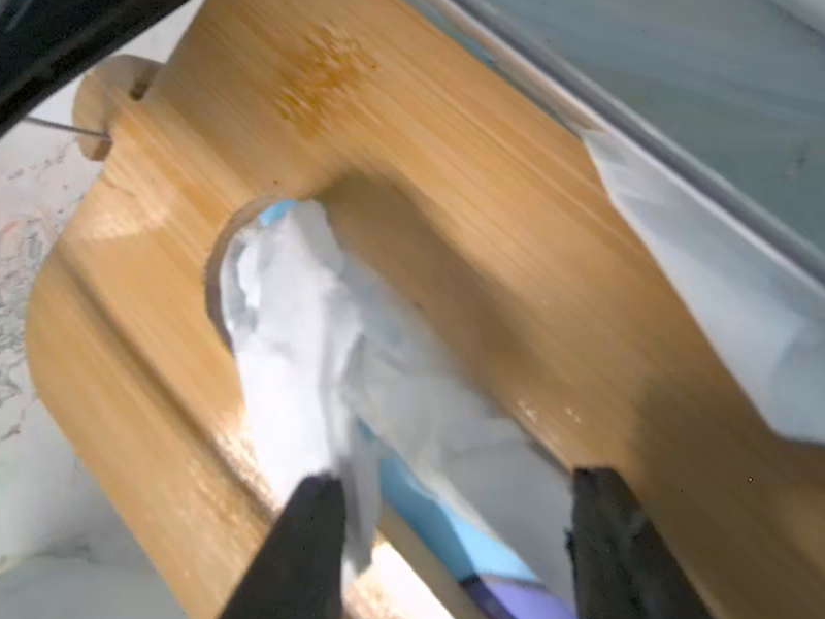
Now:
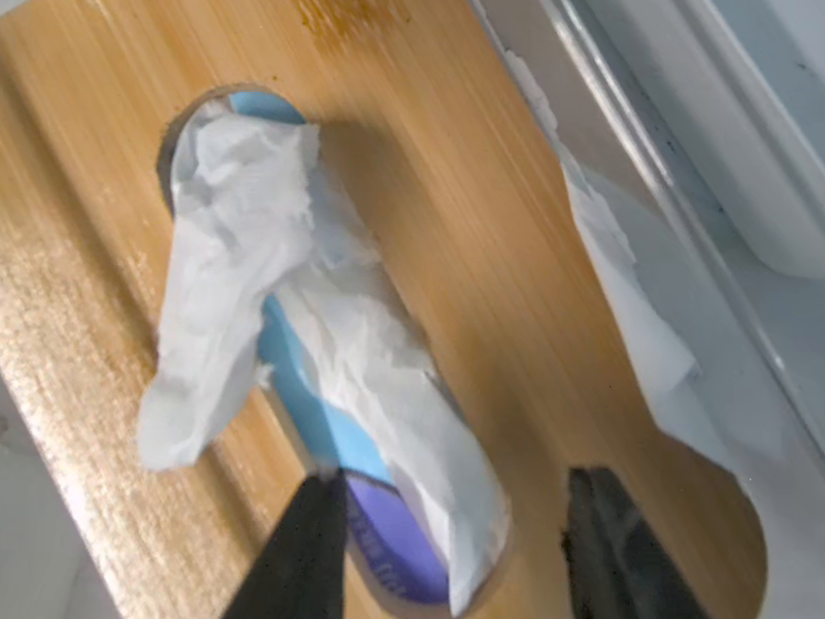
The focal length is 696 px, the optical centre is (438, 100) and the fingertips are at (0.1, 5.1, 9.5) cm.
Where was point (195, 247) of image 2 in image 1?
[261, 374]
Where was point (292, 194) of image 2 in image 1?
[312, 274]
